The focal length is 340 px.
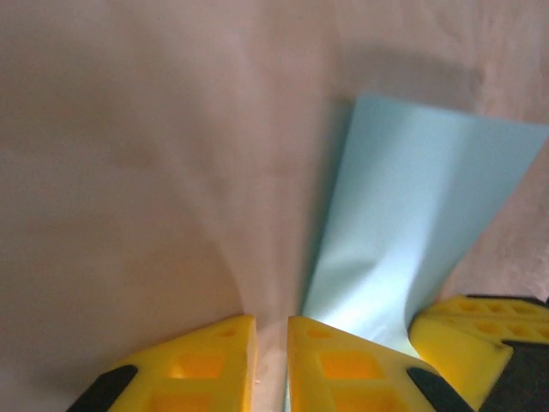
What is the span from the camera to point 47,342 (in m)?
0.06

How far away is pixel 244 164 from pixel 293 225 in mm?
25

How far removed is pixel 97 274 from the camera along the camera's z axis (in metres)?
0.07

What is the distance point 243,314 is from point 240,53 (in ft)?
0.21

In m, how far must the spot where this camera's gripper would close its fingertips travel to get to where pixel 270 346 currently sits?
0.01

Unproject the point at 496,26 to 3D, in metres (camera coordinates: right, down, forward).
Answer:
(0.093, -0.075, 0.137)

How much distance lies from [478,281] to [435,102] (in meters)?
0.14

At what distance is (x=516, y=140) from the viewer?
18.4 centimetres

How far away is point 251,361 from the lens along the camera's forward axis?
0.270ft

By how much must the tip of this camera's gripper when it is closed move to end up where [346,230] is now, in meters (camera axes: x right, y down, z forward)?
(0.024, -0.027, 0.016)

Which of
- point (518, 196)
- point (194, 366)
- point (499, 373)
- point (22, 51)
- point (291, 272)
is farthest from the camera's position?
point (518, 196)

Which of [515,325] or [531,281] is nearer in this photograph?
[515,325]

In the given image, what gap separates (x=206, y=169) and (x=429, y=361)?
0.15 meters

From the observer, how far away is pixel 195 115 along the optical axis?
68 mm

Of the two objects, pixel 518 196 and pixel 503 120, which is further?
pixel 518 196

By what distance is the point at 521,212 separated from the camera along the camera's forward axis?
22.6 centimetres

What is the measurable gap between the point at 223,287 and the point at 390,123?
7.4cm

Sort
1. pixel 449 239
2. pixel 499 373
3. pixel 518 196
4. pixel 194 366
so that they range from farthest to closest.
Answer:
pixel 518 196, pixel 449 239, pixel 499 373, pixel 194 366

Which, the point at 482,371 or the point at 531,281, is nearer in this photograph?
the point at 482,371

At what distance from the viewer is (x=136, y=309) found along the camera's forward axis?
0.235ft

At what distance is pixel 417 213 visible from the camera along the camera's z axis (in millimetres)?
136

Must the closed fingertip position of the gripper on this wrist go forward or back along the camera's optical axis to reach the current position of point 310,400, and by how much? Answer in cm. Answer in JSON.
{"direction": "back", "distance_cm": 3.9}

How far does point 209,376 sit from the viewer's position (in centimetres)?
7.2

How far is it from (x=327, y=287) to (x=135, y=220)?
68 mm

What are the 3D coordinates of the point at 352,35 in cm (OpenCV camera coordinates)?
(2.2, -4.6, 8.9)

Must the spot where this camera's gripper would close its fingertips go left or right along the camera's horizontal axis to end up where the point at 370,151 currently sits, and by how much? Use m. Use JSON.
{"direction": "right", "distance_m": 0.031}

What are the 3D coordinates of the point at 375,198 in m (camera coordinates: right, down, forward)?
(0.036, -0.003, 0.115)
